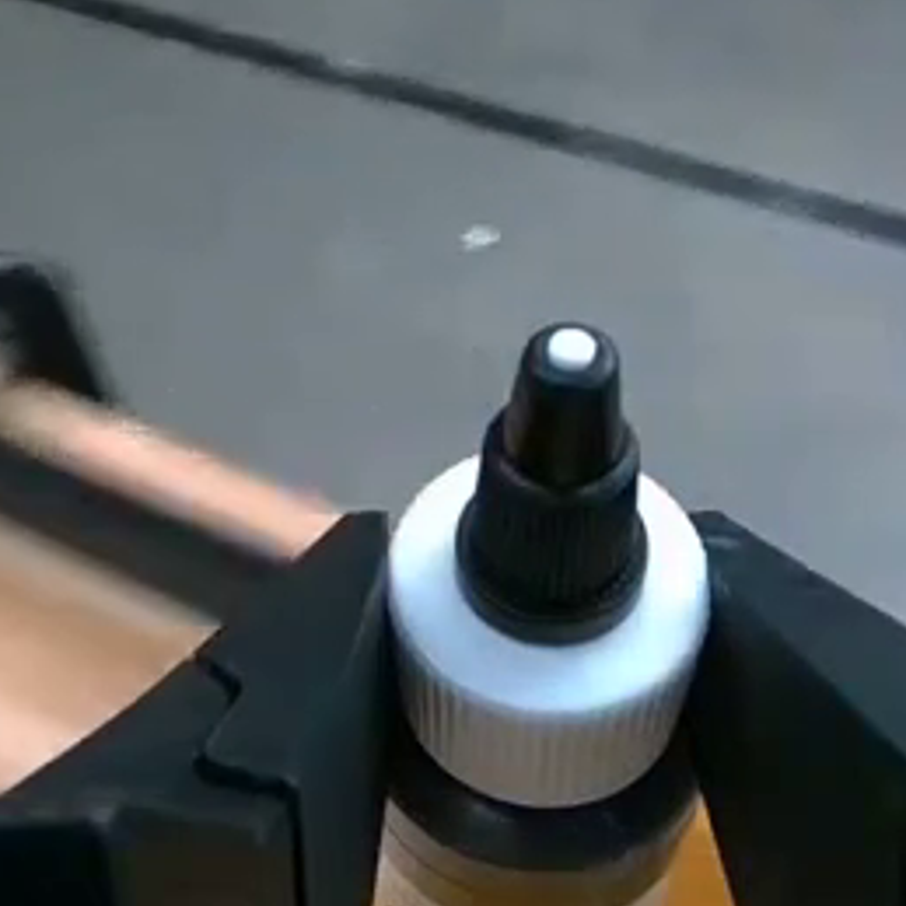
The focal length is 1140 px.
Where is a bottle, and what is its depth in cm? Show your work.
Pixel: (543, 564)
Endpoints: (400, 654), (694, 664)
Size in the image = sqrt((694 - 400)^2 + (664 - 654)^2) = 294 px
Actual size: about 2.3 cm
Depth = focal length * actual size / size in the image = 1140 * 2.3 / 294 = 8.9 cm
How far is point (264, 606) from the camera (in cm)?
8.4
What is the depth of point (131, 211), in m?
1.703
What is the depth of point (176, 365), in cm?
148.7
